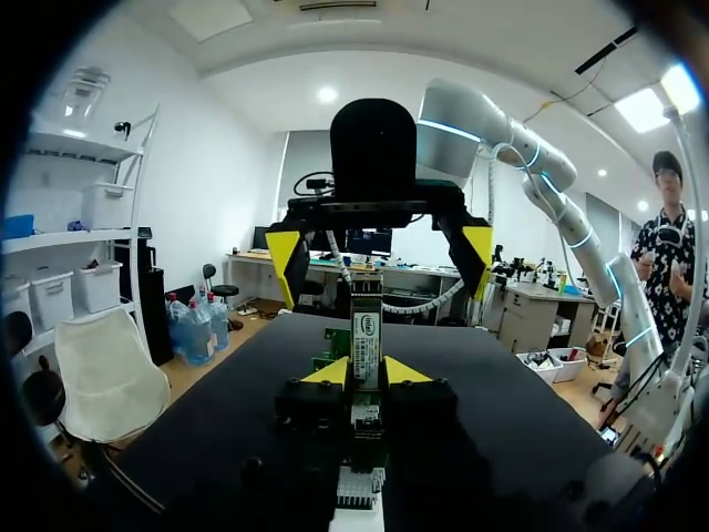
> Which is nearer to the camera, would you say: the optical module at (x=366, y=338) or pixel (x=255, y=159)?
The optical module at (x=366, y=338)
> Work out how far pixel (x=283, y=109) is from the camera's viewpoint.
About 223 centimeters
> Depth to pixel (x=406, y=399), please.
About 8 centimeters
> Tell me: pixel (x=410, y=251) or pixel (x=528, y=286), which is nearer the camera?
Pixel (x=528, y=286)
